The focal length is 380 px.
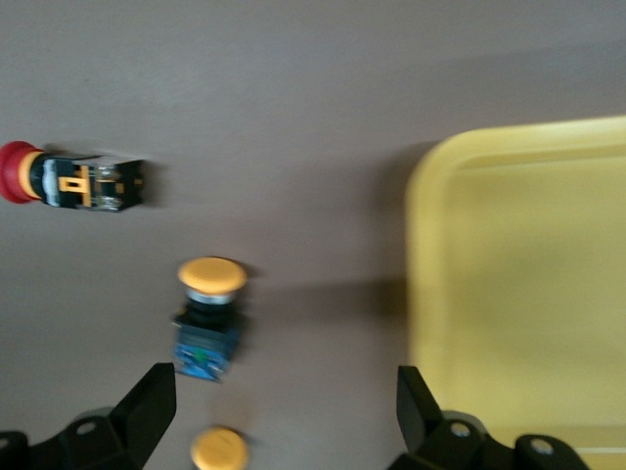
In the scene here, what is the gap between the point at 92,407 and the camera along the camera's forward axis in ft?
0.995

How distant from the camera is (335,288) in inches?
10.24

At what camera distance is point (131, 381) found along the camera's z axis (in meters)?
0.294

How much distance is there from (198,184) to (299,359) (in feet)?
0.471

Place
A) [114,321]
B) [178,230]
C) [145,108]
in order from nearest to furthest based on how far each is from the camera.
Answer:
[145,108] → [178,230] → [114,321]

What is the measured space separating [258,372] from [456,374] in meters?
0.144

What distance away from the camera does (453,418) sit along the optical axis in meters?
0.112

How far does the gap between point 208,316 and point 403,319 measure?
0.131 meters

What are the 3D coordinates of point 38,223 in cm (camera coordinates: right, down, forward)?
(-19.4, -0.9, 26.3)

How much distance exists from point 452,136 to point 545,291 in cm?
12.1

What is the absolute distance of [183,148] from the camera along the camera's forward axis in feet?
0.793

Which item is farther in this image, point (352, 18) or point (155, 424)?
point (352, 18)

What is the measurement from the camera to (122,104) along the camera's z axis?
23.7 centimetres

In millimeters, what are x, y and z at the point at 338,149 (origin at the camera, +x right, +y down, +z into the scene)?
(14, -54, 235)

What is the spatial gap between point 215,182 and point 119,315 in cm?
12.7

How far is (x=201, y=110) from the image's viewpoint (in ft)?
0.770

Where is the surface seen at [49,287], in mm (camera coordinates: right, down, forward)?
(-196, 37, 276)

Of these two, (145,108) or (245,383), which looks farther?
(245,383)

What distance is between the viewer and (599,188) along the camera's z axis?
230mm

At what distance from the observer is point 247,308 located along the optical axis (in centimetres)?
26.9

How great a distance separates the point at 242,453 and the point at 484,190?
0.839 feet

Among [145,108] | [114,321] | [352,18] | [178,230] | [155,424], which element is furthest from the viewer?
[114,321]

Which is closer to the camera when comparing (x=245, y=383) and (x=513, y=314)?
(x=513, y=314)
